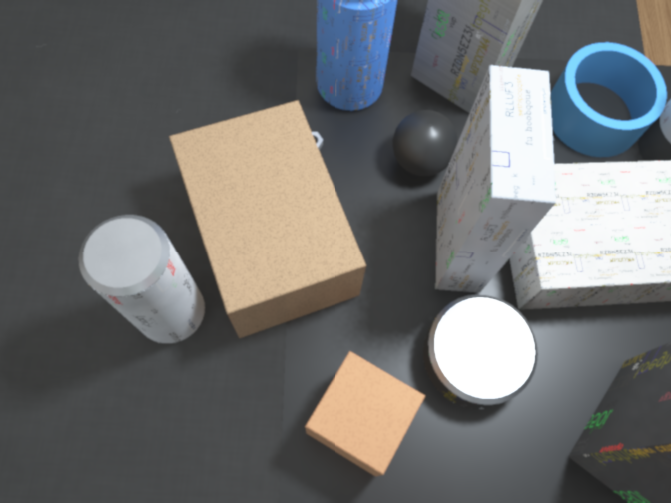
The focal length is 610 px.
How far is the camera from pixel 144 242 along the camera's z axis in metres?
0.377

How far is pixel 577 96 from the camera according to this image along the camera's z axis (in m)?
0.531

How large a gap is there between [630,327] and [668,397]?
0.145 meters

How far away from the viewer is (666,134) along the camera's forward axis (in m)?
0.526

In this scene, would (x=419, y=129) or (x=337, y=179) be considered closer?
(x=419, y=129)

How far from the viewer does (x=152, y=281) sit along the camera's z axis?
0.372m

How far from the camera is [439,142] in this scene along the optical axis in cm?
50.4

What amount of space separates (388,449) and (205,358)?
16.4 centimetres

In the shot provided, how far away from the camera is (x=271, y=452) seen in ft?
1.519

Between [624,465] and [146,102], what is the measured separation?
490 mm

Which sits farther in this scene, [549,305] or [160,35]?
[160,35]

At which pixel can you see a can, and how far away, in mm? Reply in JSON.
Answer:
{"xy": [480, 352], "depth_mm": 459}

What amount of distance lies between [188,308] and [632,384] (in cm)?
33.0

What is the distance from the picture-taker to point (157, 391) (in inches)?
18.78

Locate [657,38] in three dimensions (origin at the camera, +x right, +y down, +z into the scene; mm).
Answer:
(768, -509, 1420)

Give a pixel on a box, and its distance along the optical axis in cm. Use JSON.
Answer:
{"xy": [622, 238], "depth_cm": 47.1}

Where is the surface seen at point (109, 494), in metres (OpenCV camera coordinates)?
(-0.162, 0.174, 0.450)

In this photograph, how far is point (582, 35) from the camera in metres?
0.617

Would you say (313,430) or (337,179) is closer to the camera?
(313,430)
